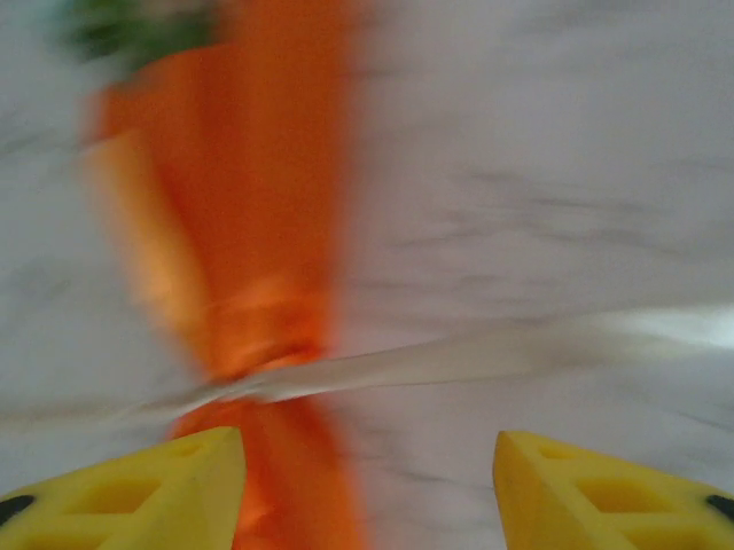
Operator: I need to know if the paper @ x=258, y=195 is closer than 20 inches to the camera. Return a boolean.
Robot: True
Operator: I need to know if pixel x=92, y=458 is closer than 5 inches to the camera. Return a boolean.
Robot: False
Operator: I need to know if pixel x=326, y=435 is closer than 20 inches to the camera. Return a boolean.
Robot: True
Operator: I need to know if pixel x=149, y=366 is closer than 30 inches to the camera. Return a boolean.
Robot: True
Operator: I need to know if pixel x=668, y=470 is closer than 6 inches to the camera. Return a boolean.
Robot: False
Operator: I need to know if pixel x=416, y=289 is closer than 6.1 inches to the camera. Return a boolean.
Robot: False
